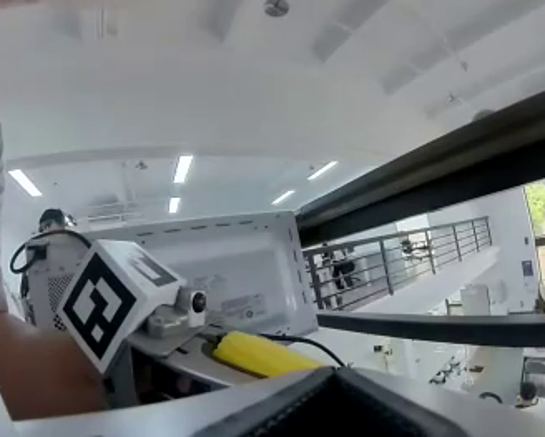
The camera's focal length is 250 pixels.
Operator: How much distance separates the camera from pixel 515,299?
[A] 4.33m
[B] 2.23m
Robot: [A] 4.33m
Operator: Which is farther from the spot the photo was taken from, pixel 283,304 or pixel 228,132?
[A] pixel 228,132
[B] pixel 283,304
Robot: [A] pixel 228,132
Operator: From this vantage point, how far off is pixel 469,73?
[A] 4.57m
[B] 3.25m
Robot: [B] 3.25m
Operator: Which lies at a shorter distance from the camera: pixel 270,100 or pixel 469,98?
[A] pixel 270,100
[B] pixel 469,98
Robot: [A] pixel 270,100
